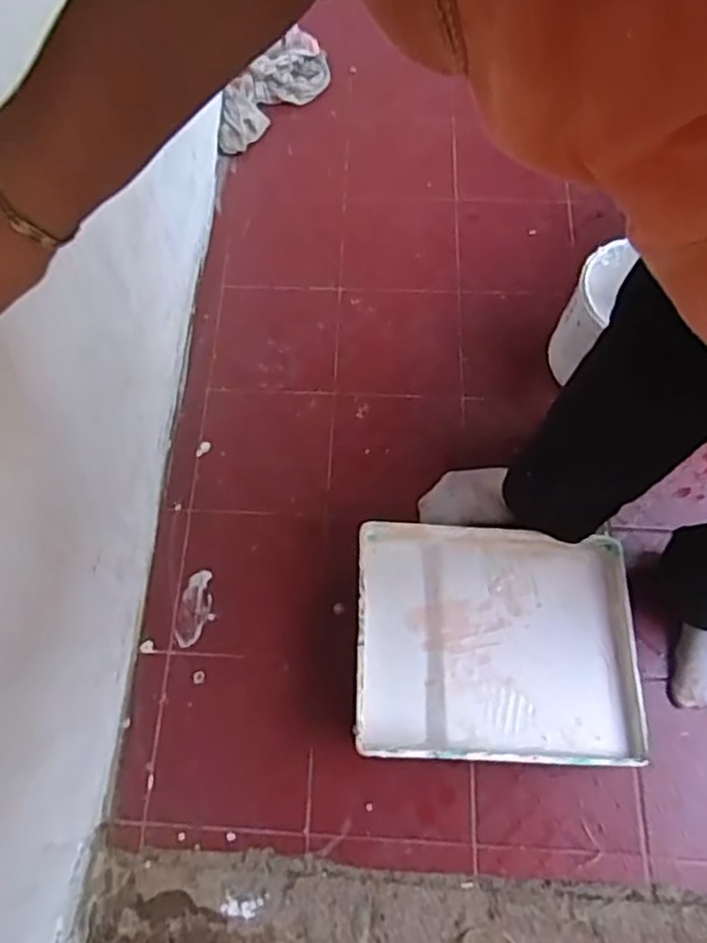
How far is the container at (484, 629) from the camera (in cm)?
92.8
